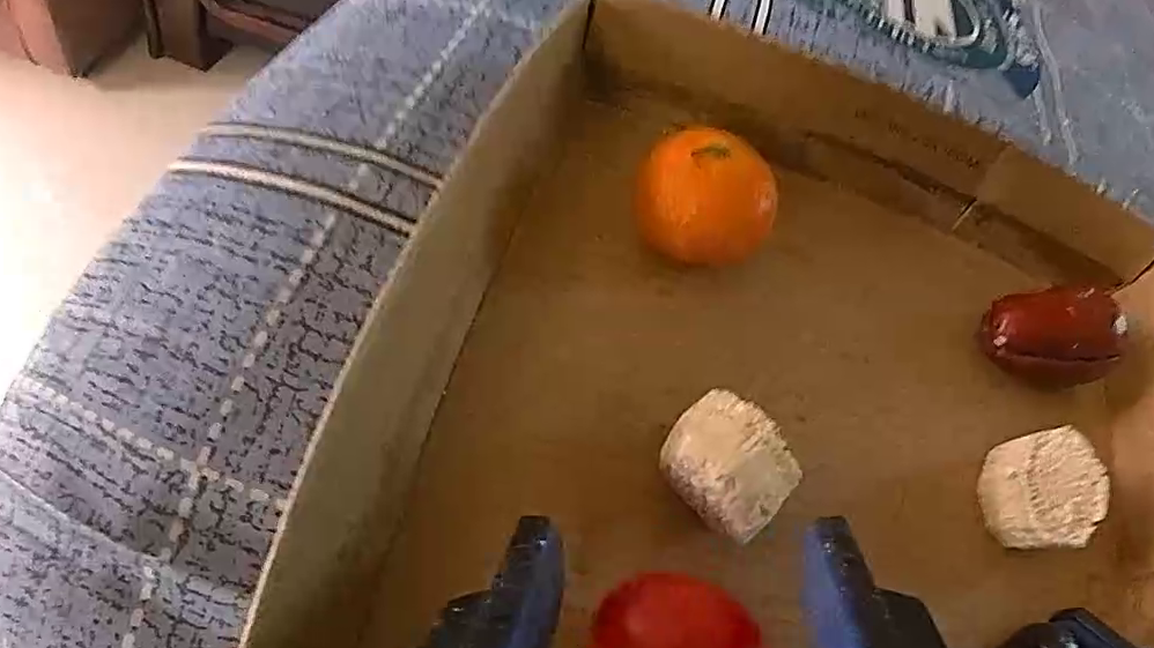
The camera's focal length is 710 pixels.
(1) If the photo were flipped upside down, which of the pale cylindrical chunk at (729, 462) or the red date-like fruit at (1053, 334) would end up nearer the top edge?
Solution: the pale cylindrical chunk
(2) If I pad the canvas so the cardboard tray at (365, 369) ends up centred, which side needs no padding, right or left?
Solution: right
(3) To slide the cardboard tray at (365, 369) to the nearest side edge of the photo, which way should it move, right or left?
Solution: left
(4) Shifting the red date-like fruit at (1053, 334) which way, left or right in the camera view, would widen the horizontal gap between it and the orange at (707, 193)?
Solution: right
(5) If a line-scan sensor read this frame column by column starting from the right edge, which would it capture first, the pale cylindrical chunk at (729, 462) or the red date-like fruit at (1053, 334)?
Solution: the red date-like fruit
